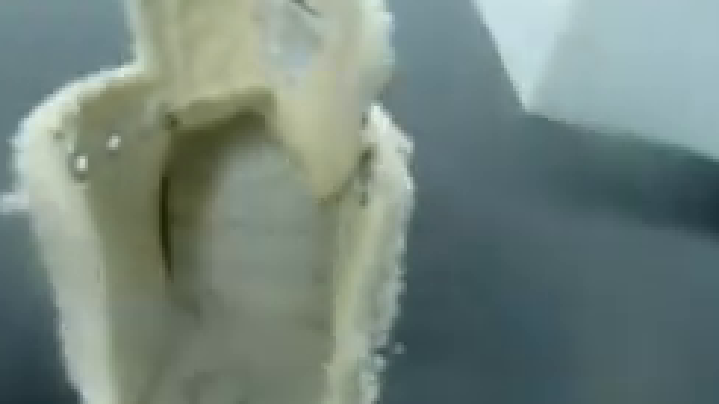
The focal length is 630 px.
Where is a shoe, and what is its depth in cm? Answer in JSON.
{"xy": [210, 187], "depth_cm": 26.7}
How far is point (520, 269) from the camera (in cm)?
27.1
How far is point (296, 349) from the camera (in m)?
0.220
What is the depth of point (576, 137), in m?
0.357
